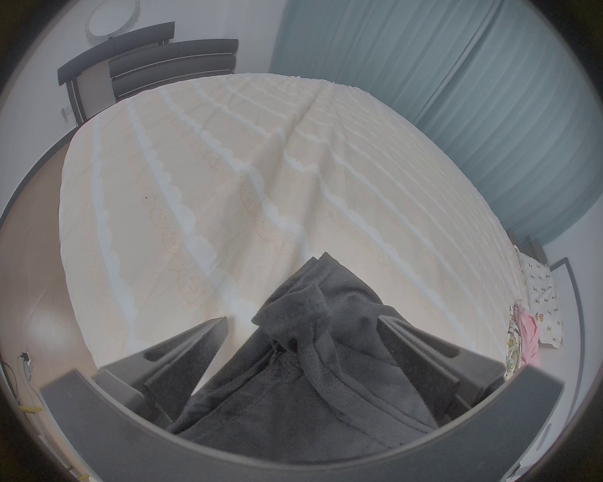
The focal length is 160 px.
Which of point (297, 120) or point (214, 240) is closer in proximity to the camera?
point (214, 240)

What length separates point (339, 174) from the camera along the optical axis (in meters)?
0.213

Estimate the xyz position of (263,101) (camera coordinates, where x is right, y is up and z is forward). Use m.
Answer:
(-0.081, 0.300, 0.280)

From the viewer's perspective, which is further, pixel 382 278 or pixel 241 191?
pixel 382 278

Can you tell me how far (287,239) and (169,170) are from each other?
151mm

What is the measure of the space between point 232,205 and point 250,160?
0.185ft

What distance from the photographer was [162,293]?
0.089 m

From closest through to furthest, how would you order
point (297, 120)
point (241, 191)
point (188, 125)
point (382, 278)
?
point (241, 191) < point (382, 278) < point (188, 125) < point (297, 120)

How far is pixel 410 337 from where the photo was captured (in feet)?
0.199

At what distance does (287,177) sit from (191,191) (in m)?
0.104

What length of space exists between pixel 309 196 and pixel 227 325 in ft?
0.463

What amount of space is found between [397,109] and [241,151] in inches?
58.12

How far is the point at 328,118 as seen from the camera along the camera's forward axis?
31.4 cm

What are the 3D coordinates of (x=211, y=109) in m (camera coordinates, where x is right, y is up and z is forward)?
(-0.160, 0.236, 0.219)

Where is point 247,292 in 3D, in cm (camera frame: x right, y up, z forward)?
(-3.9, -3.8, 11.4)

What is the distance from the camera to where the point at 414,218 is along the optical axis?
225 mm

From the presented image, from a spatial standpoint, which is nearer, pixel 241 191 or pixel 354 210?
pixel 241 191

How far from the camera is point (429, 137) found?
932 millimetres

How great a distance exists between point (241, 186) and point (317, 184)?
0.297 ft

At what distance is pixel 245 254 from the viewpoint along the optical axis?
12.6 cm

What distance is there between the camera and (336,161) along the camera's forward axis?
0.738 feet

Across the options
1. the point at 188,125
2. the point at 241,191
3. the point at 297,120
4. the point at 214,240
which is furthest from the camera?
the point at 297,120

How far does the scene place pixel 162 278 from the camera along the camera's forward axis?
0.300ft
